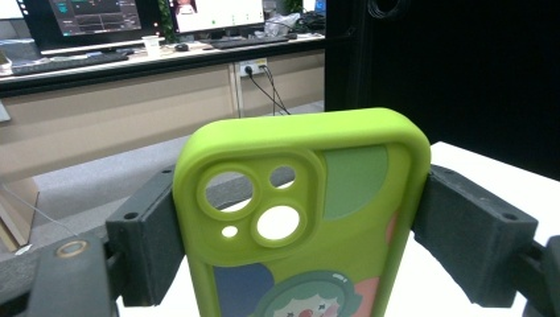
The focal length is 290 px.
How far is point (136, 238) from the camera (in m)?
0.065
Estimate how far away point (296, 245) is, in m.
0.088
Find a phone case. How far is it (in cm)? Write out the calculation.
Pixel: (312, 270)
Endpoints: (177, 212), (414, 212)
Size in pixels = 414 - 177 = 237 px
Actual size ~ 7.3 cm
Distance = focal length * actual size / size in pixels = 290 * 7.3 / 237 = 8.9 cm
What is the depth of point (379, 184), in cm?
8.6
